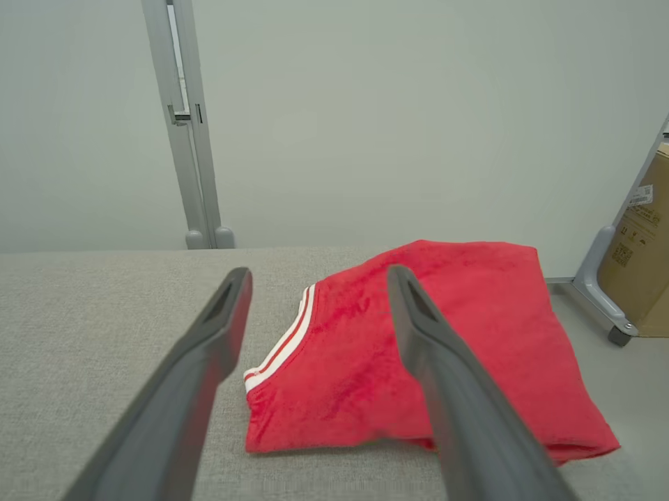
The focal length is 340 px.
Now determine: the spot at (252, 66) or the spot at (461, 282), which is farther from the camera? the spot at (252, 66)
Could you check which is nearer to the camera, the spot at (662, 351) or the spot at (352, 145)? The spot at (352, 145), I think.
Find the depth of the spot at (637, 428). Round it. 66 centimetres from the camera.
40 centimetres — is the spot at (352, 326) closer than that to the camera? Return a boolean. true
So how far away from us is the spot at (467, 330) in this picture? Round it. The depth is 23 centimetres.
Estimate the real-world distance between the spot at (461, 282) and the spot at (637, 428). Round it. 70 centimetres or so.
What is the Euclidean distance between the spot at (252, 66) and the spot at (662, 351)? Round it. Best guess: 107 centimetres.
